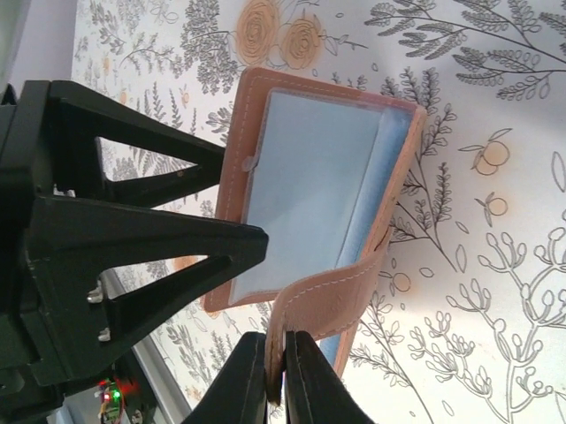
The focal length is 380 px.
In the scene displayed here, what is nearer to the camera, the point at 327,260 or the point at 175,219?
the point at 175,219

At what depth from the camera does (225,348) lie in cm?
29.6

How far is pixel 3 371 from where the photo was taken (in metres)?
0.12

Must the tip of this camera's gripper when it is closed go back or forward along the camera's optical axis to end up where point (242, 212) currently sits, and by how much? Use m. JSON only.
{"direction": "forward", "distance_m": 0.045}

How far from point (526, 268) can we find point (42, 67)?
587mm

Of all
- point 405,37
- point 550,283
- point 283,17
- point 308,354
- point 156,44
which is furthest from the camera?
point 156,44

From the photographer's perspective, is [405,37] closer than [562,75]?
No

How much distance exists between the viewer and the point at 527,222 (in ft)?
0.47

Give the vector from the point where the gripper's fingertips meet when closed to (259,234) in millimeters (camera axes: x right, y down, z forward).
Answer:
(-8, -26, 45)

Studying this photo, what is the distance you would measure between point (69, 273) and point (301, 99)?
86 millimetres

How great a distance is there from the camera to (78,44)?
0.47m

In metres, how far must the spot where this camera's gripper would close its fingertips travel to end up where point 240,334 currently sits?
0.20

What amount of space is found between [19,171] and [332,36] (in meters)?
0.16

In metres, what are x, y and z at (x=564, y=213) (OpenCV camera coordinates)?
(0.098, 0.000, 0.133)

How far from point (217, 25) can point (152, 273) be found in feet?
0.79

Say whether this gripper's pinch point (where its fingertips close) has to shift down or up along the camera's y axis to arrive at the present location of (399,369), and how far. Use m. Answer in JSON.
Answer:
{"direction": "down", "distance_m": 0.043}

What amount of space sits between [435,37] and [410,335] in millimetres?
133

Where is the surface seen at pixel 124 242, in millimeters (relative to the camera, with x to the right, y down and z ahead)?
(-45, 9, 106)

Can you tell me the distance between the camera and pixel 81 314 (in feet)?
0.38

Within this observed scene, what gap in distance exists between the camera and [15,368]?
0.387ft

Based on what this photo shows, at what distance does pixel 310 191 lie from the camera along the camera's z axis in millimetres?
135

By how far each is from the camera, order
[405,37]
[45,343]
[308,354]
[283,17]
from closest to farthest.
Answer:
[308,354] → [45,343] → [405,37] → [283,17]

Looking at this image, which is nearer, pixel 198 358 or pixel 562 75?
pixel 562 75

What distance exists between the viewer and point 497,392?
6.08 inches

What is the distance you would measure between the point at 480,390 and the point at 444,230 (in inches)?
2.71

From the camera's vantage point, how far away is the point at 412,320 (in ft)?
0.59

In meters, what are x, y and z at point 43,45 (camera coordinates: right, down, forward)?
(-0.314, -0.219, 0.488)
